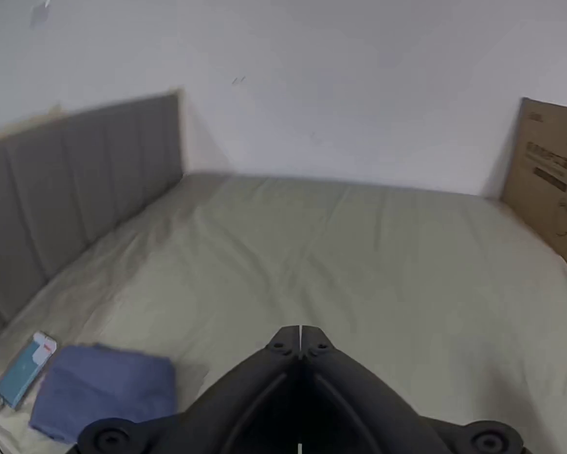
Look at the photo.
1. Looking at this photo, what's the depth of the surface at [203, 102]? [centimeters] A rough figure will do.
110
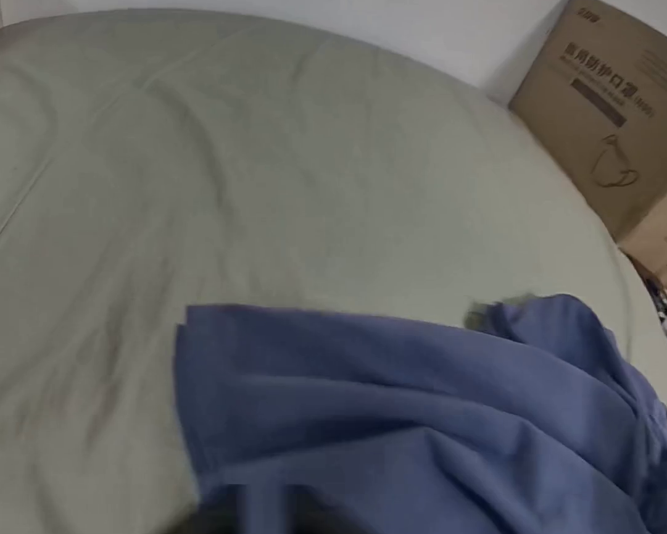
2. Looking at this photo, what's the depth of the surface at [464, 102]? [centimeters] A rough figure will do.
73
